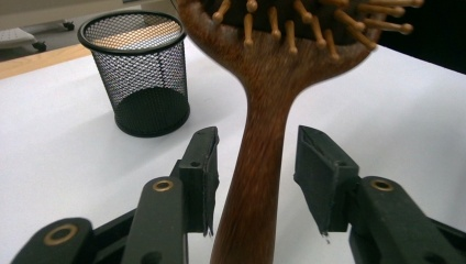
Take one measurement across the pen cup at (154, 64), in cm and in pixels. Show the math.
Real span ~ 7.8 cm
Edges: (105, 87), (184, 52)
Apparent span = sqrt((184 - 105)**2 + (87 - 52)**2) = 86 px
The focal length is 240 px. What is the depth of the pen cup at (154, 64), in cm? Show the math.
Distance from the camera = focal length * real span / apparent span = 240 * 7.8 / 86 = 21.8 cm
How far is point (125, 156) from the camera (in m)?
0.23
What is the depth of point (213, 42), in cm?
8.5
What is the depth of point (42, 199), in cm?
19.2
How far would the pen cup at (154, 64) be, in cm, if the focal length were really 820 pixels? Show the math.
Distance from the camera = focal length * real span / apparent span = 820 * 7.8 / 86 = 74.4 cm
